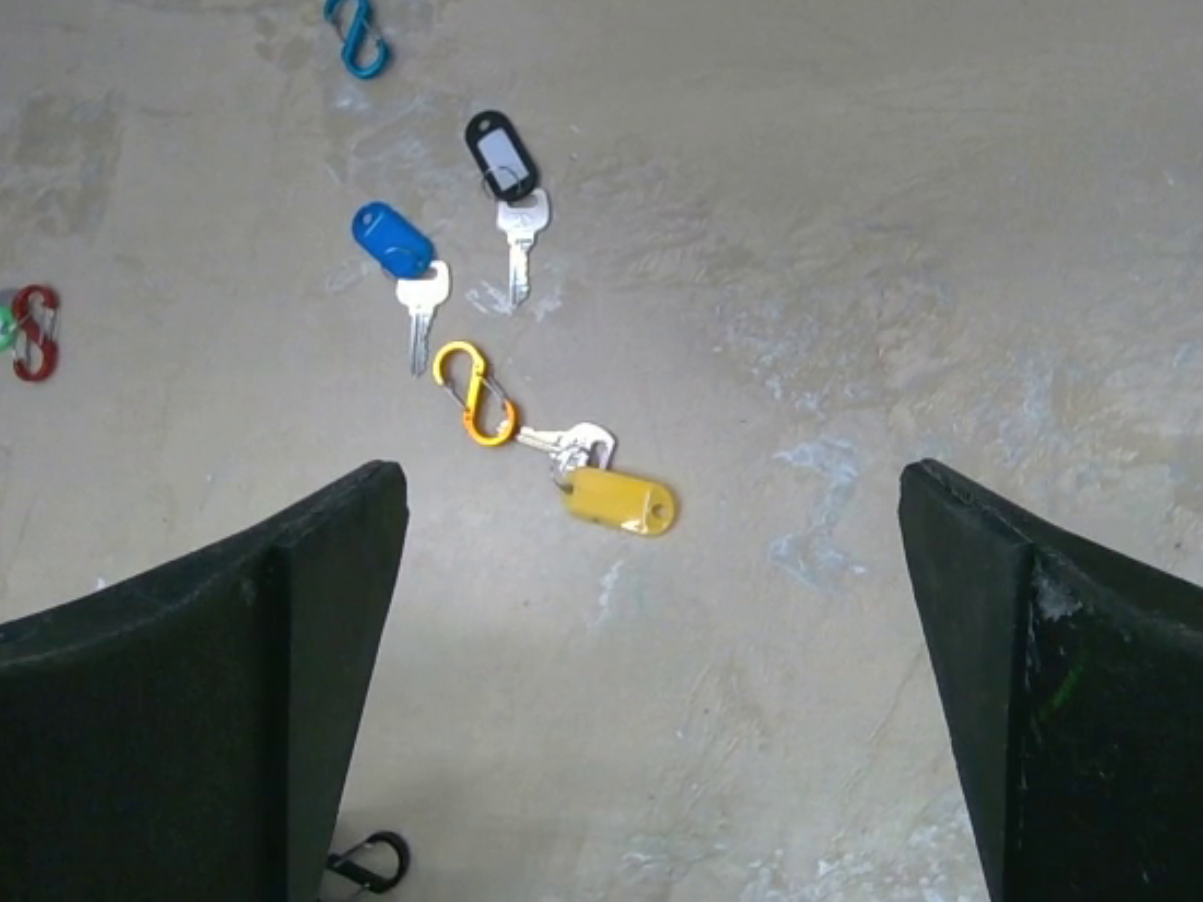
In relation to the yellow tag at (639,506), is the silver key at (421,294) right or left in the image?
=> left
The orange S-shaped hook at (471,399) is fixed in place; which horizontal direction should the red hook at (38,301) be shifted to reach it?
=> right
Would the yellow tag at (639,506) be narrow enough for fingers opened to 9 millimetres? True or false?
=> false
